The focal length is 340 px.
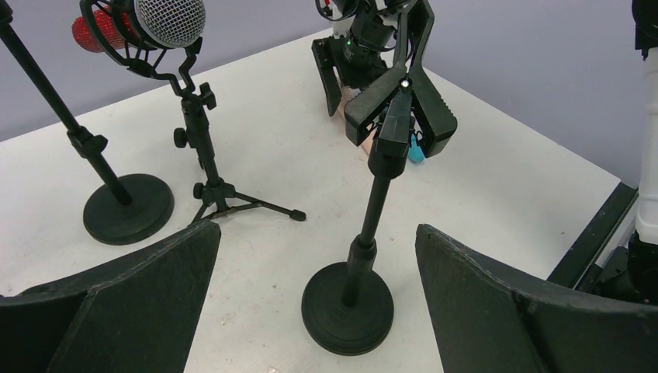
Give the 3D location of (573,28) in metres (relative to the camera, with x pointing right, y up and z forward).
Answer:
(0.421, 0.278, 0.568)

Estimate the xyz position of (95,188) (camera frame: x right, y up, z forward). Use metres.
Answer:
(-0.343, 0.003, 0.491)

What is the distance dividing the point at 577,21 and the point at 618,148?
9.33 inches

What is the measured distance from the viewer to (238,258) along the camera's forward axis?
17.23 inches

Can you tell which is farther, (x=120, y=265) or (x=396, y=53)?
(x=396, y=53)

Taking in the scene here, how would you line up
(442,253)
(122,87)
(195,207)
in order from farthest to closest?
(122,87), (195,207), (442,253)

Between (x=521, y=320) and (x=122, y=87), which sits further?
(x=122, y=87)

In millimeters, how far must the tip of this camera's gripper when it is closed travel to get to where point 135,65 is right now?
237

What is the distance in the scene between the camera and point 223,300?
1.319 ft

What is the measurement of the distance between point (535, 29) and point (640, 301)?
1.596ft

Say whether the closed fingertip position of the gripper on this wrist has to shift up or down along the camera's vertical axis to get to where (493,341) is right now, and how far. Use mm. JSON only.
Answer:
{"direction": "down", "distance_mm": 19}

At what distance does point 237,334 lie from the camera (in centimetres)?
37.8

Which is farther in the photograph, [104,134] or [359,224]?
[104,134]

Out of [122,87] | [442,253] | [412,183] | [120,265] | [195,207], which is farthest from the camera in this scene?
[122,87]

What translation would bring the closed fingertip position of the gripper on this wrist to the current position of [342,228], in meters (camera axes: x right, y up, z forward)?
(0.027, -0.037, 0.328)

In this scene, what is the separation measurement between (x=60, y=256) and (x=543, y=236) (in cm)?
66.3

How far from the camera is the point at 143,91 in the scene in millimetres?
656

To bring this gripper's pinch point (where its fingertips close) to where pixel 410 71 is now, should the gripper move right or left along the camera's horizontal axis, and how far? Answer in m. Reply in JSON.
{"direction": "right", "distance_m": 0.045}

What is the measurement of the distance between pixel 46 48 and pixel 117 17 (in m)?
0.372

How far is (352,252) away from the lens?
0.298m

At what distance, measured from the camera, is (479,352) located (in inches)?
3.39

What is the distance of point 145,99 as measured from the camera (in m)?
0.630

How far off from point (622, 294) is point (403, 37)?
433 mm

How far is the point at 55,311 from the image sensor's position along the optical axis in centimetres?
6.1

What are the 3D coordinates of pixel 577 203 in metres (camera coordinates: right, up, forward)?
(0.404, -0.021, 0.535)

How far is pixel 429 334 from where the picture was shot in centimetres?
39.3

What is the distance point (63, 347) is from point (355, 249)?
0.801 feet
